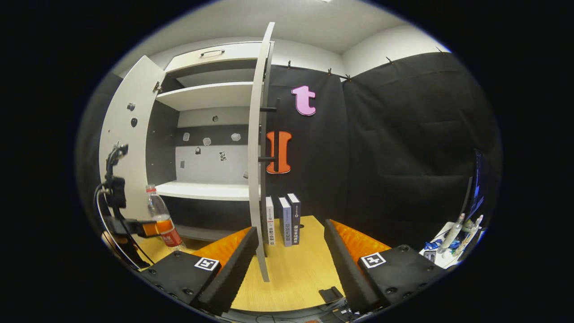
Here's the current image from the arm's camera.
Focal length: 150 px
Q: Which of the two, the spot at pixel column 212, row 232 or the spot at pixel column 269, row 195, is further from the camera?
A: spot at pixel column 269, row 195
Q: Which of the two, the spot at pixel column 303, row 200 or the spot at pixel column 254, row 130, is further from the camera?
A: spot at pixel column 303, row 200
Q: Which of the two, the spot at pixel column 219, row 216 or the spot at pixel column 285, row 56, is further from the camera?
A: spot at pixel column 285, row 56
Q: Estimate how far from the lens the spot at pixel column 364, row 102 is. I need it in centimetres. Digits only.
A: 94.1
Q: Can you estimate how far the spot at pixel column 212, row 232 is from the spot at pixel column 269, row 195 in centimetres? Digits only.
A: 53.6
